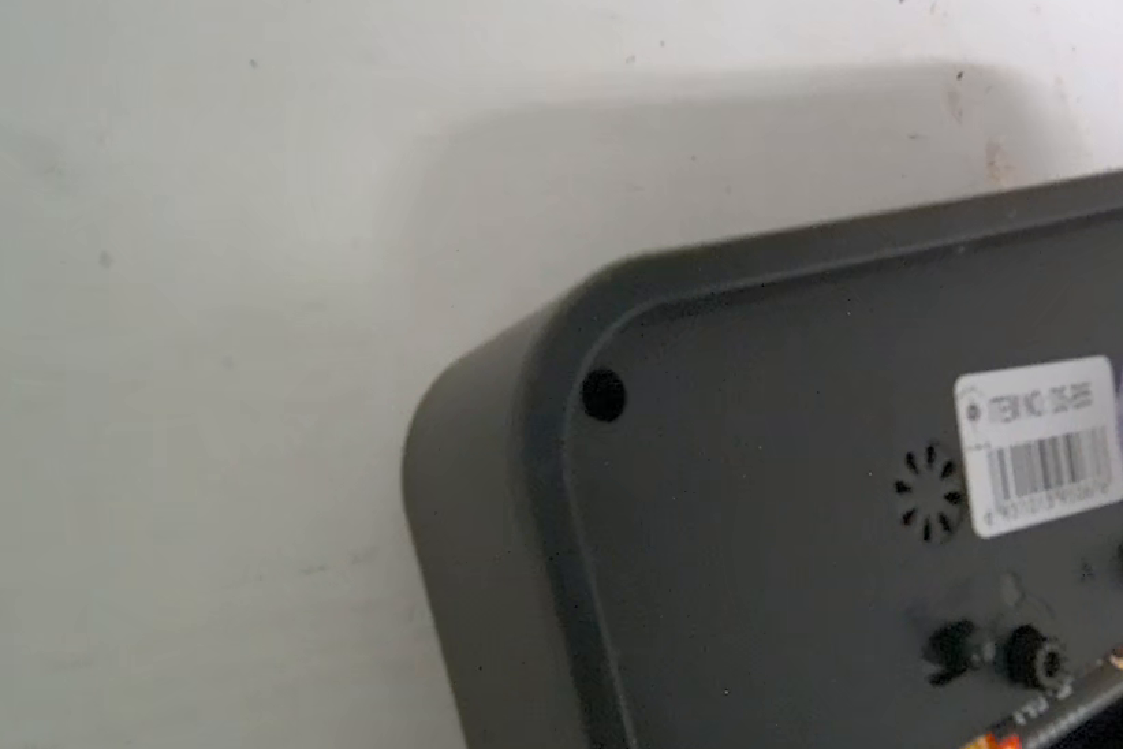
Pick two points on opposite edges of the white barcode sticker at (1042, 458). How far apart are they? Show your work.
Real size ≈ 2.0 cm
Opposite edges: (1030, 367), (1051, 518)
Apparent size = √((1051 − 1030)² + (518 − 367)²) = 152 px
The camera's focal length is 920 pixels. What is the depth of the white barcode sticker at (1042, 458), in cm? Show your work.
Distance = focal length × real size ÷ apparent size = 920 × 2.0 ÷ 152 = 12.1 cm
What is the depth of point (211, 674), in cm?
10.2
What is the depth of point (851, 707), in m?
0.109
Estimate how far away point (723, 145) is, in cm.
14.0
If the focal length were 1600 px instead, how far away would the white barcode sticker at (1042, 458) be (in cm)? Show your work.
Distance = focal length × real size ÷ apparent size = 1600 × 2.0 ÷ 152 = 21.1 cm
